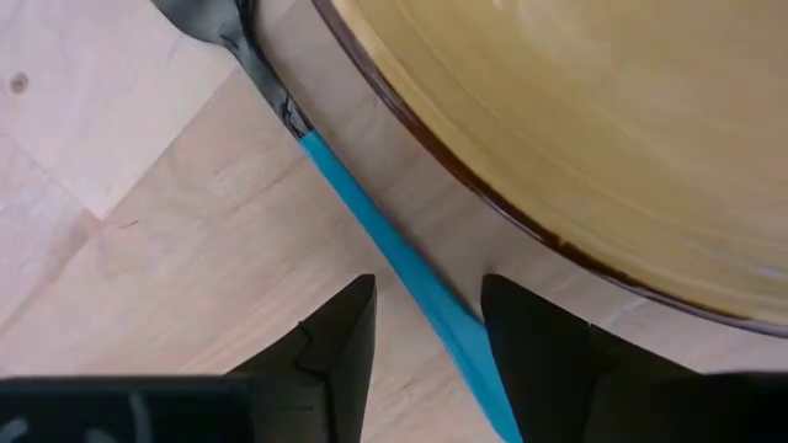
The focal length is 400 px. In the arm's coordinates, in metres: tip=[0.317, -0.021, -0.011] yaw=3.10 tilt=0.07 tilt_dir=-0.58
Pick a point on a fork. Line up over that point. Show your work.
Fork: at (368, 222)
Going straight down, the gripper lands at: (433, 294)
Offset right in the picture ≈ -0.017 m
Offset up in the picture ≈ 0.022 m
Picture right, in the arm's axes = (cos(yaw), sin(yaw)) = (cos(3.10), sin(3.10)) = (-0.999, 0.042)
Picture up, in the arm's axes = (-sin(yaw), cos(yaw)) = (-0.042, -0.999)
Move = offset right × picture right + offset up × picture up = -0.017 × (-0.999, 0.042) + 0.022 × (-0.042, -0.999) = (0.016, -0.023) m
New position = tip + move = (0.317, -0.021) + (0.016, -0.023) = (0.333, -0.044) m
Length of the move = √(0.016² + (-0.023)²) = 0.028 m
Lined up before the move (within 0.02 m)? 0.028 ≥ 0.02, so no
